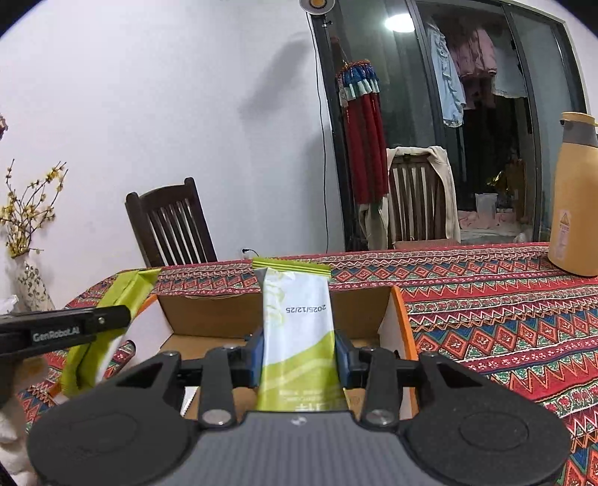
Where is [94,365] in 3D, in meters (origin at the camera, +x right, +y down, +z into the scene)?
(-0.156, 0.072, 0.159)

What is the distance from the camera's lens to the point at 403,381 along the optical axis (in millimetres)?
89

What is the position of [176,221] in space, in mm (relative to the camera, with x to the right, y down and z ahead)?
(-500, -197, 1043)

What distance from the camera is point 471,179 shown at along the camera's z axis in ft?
9.353

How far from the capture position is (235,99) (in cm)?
158.6

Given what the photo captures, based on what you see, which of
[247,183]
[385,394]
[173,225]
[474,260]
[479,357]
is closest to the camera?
[385,394]

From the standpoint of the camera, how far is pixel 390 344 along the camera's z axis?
0.881 ft

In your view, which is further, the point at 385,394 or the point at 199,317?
the point at 199,317

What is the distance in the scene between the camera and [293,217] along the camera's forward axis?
1907 millimetres

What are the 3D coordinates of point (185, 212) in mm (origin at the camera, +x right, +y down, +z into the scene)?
(-491, -245, 1102)

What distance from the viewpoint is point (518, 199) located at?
2.713m

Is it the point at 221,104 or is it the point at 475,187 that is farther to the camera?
the point at 475,187

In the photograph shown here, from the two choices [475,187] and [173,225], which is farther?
[475,187]

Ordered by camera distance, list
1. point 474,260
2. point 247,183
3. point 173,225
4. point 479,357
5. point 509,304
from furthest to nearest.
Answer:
point 247,183
point 173,225
point 474,260
point 509,304
point 479,357

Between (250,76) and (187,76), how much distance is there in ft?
2.142

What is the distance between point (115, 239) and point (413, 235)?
1.460 metres

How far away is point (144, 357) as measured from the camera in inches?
12.80

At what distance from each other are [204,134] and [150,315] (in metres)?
1.236

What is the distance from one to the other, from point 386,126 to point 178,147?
1.388m

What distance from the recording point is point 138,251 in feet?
2.836

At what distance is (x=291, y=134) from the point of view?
1701mm

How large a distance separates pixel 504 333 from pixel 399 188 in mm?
1292

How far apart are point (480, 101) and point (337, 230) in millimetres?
2451
